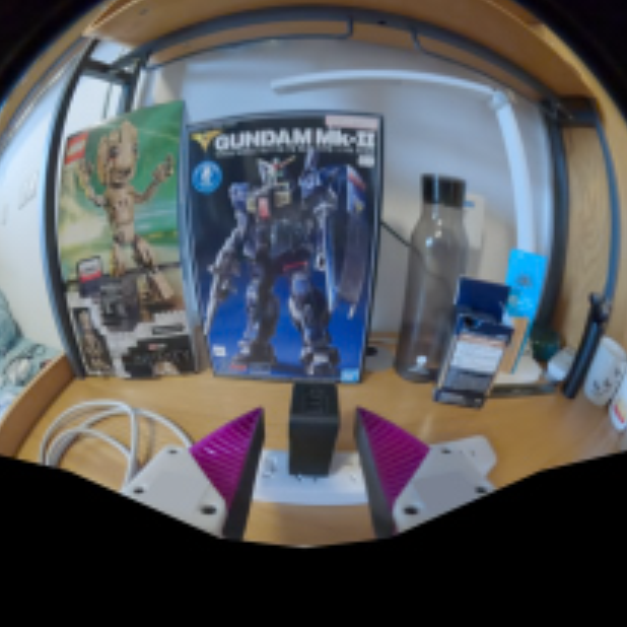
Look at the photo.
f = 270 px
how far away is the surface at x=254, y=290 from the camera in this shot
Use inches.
11

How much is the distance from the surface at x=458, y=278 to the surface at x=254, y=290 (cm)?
22

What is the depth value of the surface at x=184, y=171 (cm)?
21

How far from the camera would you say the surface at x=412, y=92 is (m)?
0.31

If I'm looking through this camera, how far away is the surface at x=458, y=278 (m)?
0.26

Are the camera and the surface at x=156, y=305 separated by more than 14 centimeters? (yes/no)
Yes

